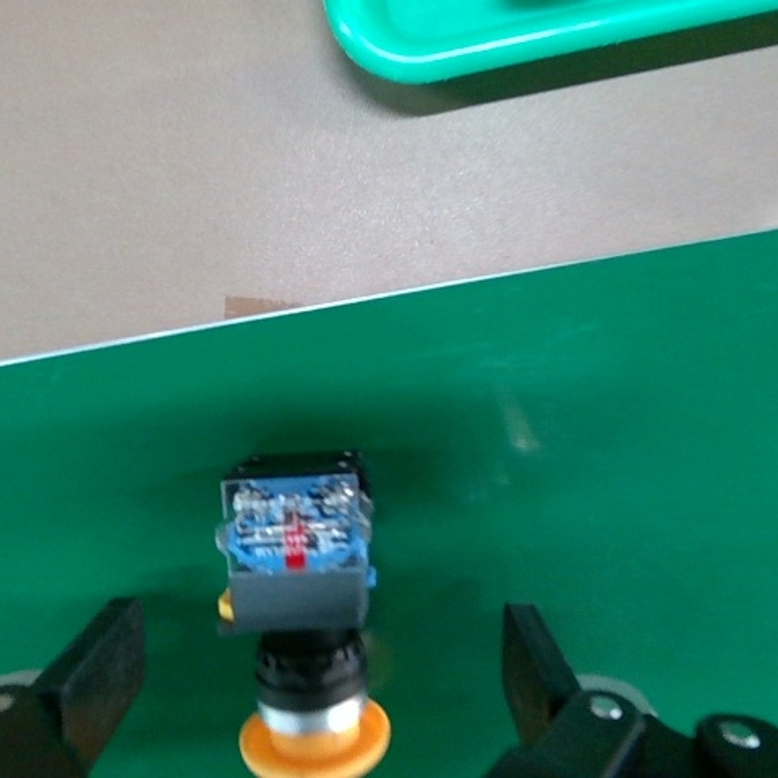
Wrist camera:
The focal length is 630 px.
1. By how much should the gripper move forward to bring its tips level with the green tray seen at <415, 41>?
7.2 centimetres
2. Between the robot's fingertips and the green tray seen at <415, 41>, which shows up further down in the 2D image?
The robot's fingertips
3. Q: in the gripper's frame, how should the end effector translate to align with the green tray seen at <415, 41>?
Right 2.7 centimetres, up 17.4 centimetres
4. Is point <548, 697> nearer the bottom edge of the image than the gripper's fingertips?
Yes
